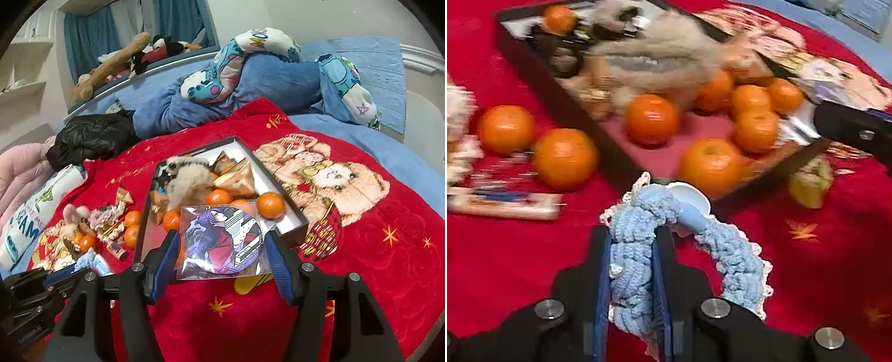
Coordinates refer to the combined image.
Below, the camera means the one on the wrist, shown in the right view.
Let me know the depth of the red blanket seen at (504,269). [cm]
18.4 cm
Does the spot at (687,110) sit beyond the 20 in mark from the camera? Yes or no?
no
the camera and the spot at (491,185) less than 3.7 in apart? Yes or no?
no
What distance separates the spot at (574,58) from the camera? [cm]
31.2 cm
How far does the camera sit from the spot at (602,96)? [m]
0.269 m
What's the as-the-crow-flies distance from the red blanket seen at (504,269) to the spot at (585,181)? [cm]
7.8 cm
